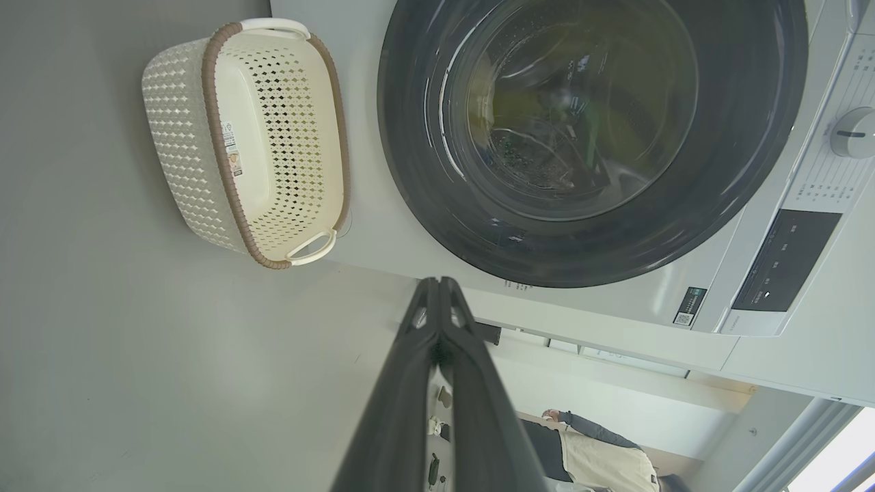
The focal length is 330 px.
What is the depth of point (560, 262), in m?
0.470
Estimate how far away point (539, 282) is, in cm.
48.3
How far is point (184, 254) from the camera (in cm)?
46.7
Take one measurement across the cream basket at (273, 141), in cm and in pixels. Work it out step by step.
Actual size ≈ 23.9 cm
Endpoints: (162, 167), (343, 126)
Size in the image = √((343 - 162)² + (167 - 126)²) = 186 px
